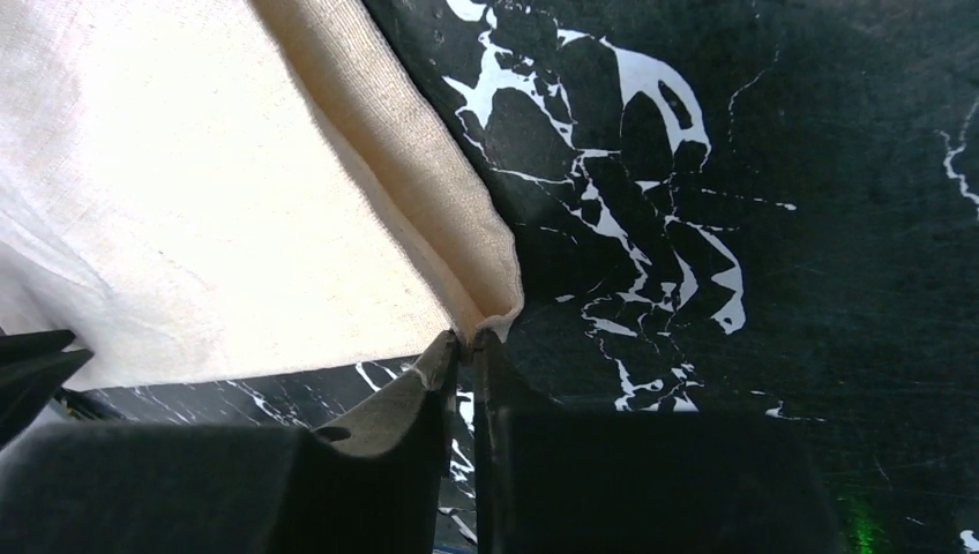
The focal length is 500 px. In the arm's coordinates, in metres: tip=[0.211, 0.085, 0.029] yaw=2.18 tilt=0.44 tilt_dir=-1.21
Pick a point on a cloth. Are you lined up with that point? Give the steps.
Cloth: pixel (253, 230)
Where the gripper would land: (485, 307)
Gap right in the picture ≈ -0.093 m
Gap up in the picture ≈ 0.003 m
Picture right, in the arm's axes = (cos(yaw), sin(yaw)) = (cos(2.18), sin(2.18)) = (-0.572, 0.820)
Picture up, in the arm's axes = (-sin(yaw), cos(yaw)) = (-0.820, -0.572)
Move = gap right × picture right + gap up × picture up = -0.093 × (-0.572, 0.820) + 0.003 × (-0.820, -0.572) = (0.051, -0.078) m
New position = tip + move = (0.211, 0.085) + (0.051, -0.078) = (0.262, 0.007) m
Distance to move = √(0.051² + (-0.078)²) = 0.093 m
Lined up (within 0.02 m)? 0.093 ≥ 0.02, so no
